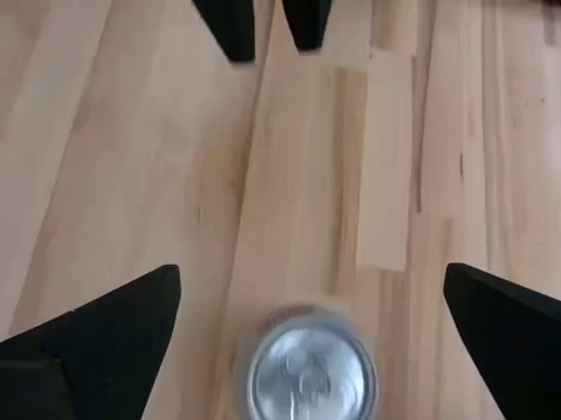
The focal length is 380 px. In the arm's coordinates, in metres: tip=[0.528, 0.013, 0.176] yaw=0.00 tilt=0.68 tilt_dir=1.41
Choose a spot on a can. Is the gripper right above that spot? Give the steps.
Can: pixel (303, 371)
Where the gripper would land: (262, 310)
Error right in the picture ≈ 0.030 m
Error up in the picture ≈ -0.042 m
Picture right, in the arm's axes = (cos(yaw), sin(yaw)) = (cos(0.00), sin(0.00)) = (1.000, 0.000)
Picture up, in the arm's axes = (-sin(yaw), cos(yaw)) = (0.000, 1.000)
Move = error right × picture right + error up × picture up = 0.030 × (1.000, 0.000) + (-0.042) × (0.000, 1.000) = (0.030, -0.042) m
Target = tip + move = (0.528, 0.013) + (0.030, -0.042) = (0.558, -0.029) m
Distance to move = √(0.030² + (-0.042)²) = 0.052 m
Lined up (within 0.02 m)? 0.052 ≥ 0.02, so no
